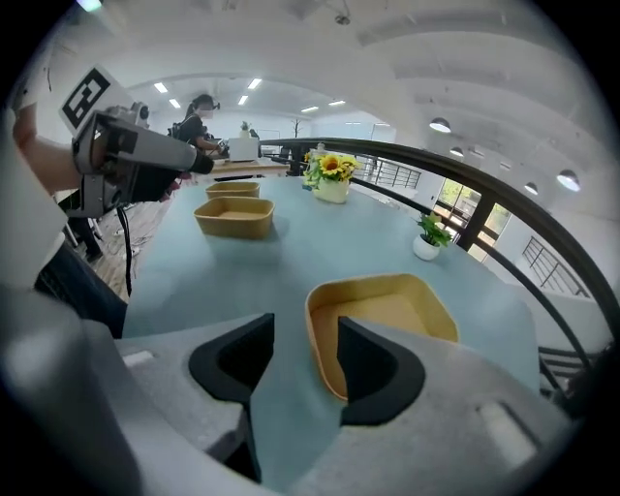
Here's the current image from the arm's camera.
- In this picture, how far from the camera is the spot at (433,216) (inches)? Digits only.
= 10.6
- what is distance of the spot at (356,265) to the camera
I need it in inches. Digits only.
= 10.0
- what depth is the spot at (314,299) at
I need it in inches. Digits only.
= 6.3
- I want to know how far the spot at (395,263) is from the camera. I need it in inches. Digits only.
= 10.5
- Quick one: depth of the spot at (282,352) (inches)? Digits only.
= 5.2
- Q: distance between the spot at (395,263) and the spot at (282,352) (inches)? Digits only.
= 10.0
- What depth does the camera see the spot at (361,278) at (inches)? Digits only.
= 6.6
